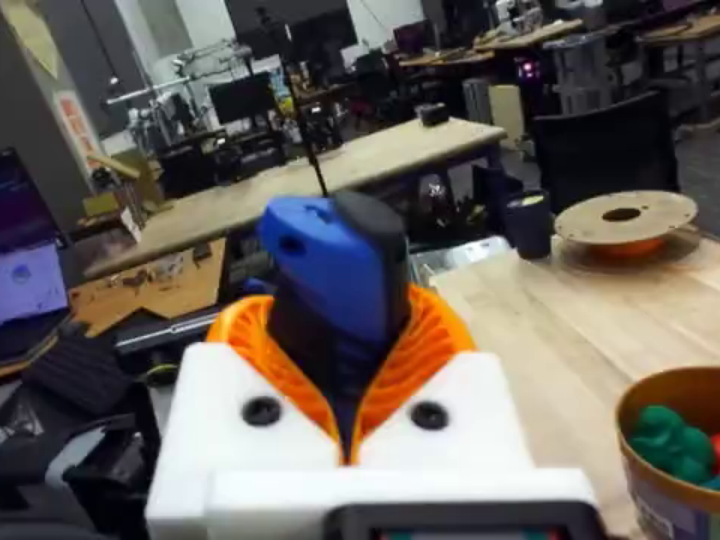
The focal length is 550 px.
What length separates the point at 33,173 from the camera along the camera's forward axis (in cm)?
298.9

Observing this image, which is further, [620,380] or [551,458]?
[620,380]

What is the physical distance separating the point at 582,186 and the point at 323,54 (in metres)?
4.114

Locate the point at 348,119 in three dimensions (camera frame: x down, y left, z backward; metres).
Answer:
(-1.490, 0.115, -5.391)

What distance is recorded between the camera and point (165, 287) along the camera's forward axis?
1.770m

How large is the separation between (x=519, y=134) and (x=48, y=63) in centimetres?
342.6

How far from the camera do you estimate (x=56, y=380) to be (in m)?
0.972

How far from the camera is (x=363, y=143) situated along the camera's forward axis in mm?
3106

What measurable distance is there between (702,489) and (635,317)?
0.387 m

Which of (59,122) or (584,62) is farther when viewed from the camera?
(584,62)

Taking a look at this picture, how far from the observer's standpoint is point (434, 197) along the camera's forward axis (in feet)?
10.011

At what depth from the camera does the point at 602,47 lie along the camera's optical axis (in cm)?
386.7

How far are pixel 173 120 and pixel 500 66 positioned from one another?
2.969 metres

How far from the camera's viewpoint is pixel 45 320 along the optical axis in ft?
5.651

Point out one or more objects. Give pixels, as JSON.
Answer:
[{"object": "screwdriver", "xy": [335, 278]}]

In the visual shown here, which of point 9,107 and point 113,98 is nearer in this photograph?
point 9,107

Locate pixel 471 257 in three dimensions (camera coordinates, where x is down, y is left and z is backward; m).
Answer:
(-0.024, -0.208, -1.040)

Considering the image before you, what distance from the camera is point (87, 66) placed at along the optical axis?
15.866 feet
